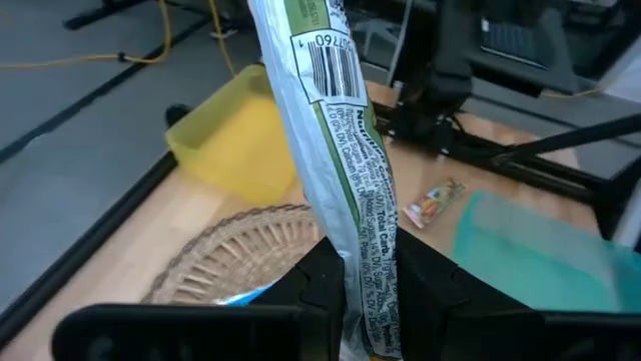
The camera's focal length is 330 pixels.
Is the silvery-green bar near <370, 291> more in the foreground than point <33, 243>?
Yes
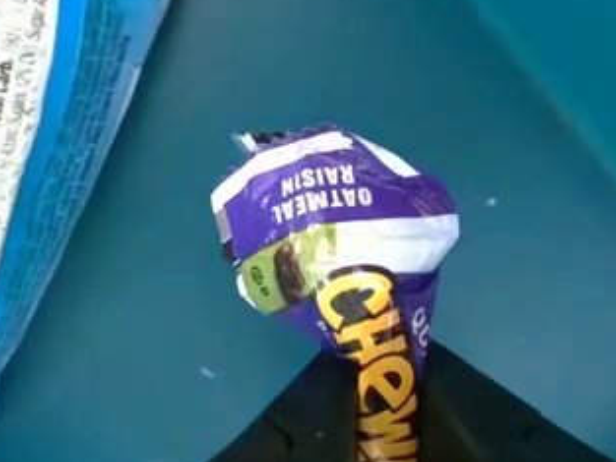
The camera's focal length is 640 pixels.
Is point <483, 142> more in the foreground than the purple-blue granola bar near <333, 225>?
No
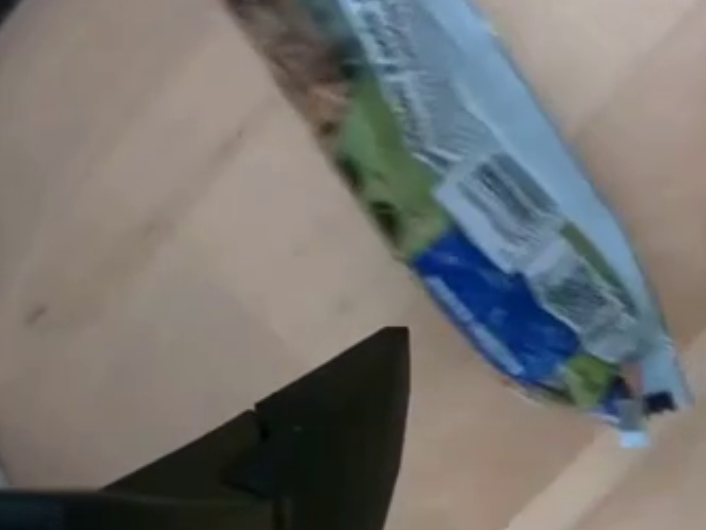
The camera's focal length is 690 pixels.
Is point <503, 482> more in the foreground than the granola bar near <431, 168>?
No
